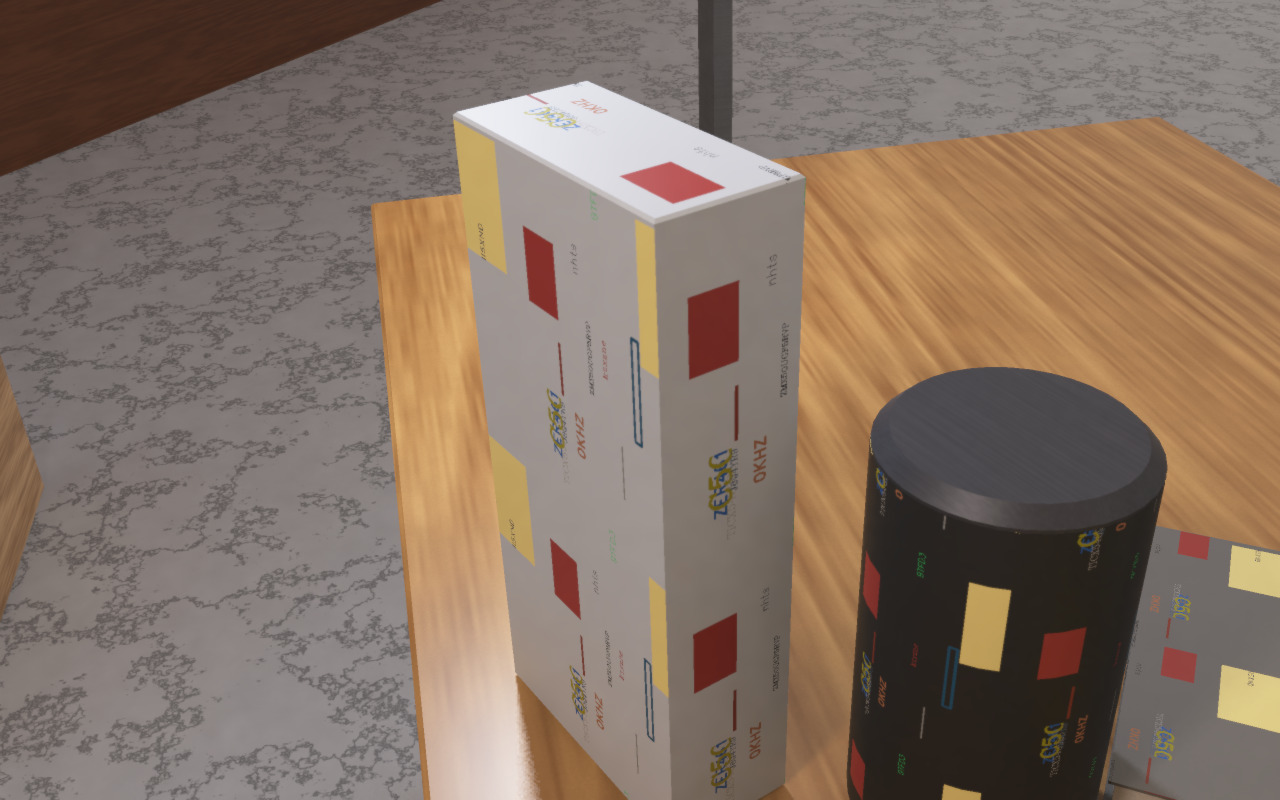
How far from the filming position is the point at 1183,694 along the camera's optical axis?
368mm

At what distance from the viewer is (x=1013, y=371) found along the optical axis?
0.32 m

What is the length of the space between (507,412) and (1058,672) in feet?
0.50

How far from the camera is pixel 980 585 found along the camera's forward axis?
28.1 cm

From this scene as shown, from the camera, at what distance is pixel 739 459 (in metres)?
0.30

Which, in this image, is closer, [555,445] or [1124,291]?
[555,445]

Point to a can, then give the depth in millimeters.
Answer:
(998, 586), 279 millimeters

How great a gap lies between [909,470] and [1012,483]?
22mm

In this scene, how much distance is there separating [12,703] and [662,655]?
140.0cm

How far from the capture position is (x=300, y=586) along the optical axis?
1.64 meters

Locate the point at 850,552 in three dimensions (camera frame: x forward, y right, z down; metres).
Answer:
(0.455, 0.074, 0.054)

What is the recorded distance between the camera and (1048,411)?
11.90 inches

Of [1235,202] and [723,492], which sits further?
[1235,202]

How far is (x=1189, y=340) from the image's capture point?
57.7cm

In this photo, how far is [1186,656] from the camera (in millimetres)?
381

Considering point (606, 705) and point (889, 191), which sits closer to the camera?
point (606, 705)

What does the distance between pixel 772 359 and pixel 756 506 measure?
39mm

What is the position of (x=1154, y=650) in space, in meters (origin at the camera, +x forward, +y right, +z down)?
(0.384, 0.153, 0.074)
